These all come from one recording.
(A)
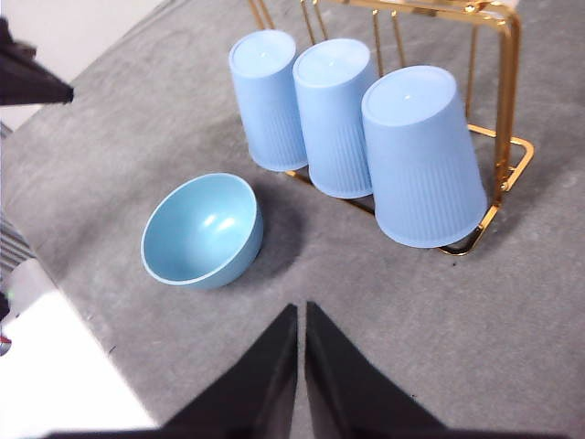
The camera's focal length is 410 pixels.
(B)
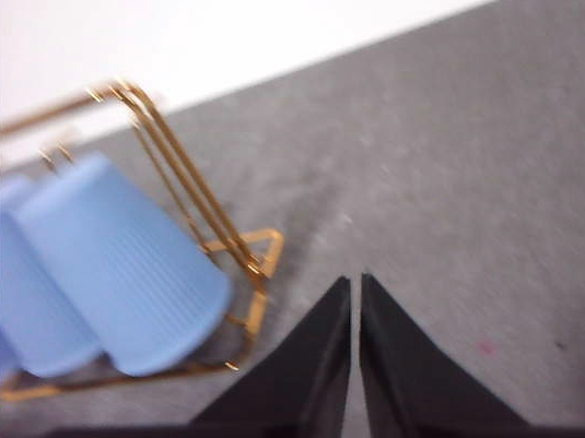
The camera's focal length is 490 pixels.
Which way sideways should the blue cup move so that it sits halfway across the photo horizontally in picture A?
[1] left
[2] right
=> 1
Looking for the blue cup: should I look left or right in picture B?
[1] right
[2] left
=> 2
